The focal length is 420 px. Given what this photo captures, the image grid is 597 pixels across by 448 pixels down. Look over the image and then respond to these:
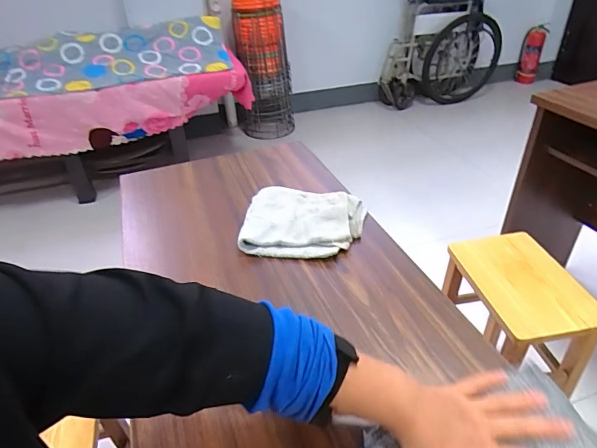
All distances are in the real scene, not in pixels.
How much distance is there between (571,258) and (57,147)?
232.8cm

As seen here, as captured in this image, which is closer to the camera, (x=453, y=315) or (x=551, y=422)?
(x=551, y=422)

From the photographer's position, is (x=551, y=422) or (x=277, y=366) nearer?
(x=277, y=366)

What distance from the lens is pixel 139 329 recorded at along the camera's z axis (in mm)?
283

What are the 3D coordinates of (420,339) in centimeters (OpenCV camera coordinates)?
(14.5, 13.8, 50.1)

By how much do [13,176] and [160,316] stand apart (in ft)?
8.005

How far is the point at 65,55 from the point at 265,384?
7.784ft

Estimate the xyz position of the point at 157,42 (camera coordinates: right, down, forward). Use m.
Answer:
(-0.711, -0.914, 2.115)

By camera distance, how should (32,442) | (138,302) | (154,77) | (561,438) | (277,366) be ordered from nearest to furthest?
(32,442) < (138,302) < (277,366) < (561,438) < (154,77)

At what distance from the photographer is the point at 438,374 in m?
0.462

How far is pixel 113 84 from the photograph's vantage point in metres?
2.018

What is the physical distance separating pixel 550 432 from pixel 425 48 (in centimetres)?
267.4

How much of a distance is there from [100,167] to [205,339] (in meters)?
2.202

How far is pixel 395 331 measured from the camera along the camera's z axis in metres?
0.513

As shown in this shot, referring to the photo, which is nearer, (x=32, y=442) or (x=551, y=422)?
(x=32, y=442)

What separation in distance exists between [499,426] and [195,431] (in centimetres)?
29.0

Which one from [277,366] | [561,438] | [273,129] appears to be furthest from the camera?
[273,129]

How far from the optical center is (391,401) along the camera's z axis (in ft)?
1.132

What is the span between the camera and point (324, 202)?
70.7 centimetres

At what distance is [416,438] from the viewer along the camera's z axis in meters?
0.346

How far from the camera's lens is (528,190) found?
1.446 m

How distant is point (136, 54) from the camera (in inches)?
83.94

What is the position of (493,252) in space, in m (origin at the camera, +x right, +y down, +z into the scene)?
(0.485, 0.072, 1.046)
